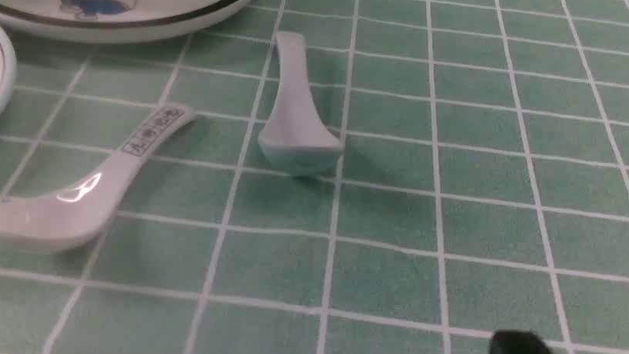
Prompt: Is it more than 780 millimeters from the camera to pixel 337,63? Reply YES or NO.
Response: NO

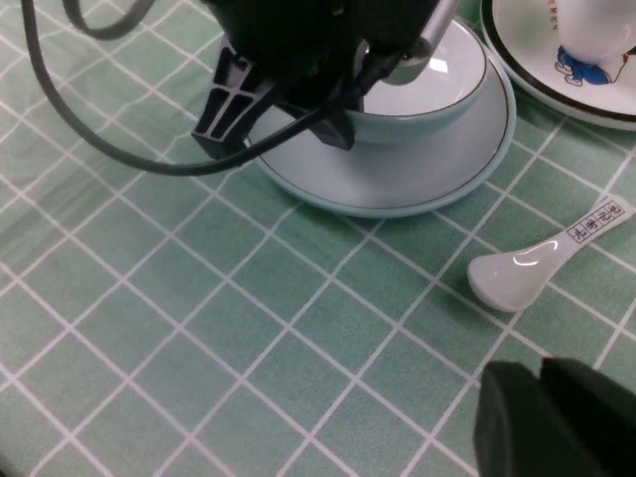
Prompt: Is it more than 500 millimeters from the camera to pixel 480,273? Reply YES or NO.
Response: NO

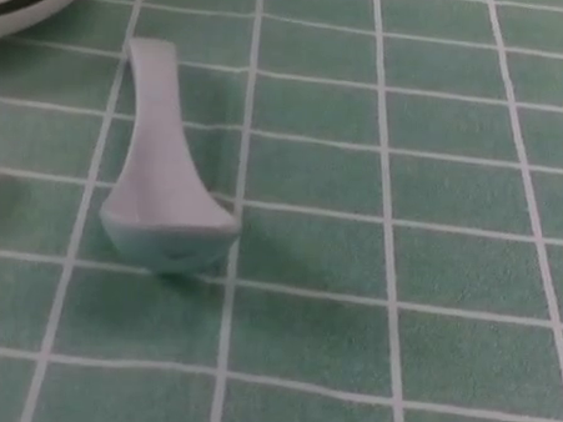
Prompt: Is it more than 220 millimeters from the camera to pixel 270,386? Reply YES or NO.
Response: YES

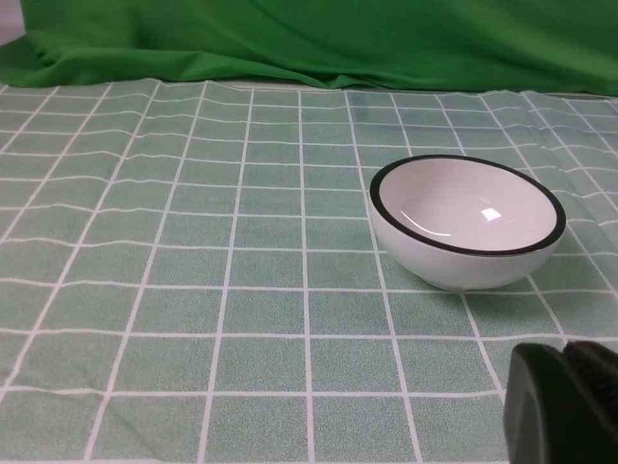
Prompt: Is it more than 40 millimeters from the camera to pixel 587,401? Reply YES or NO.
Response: YES

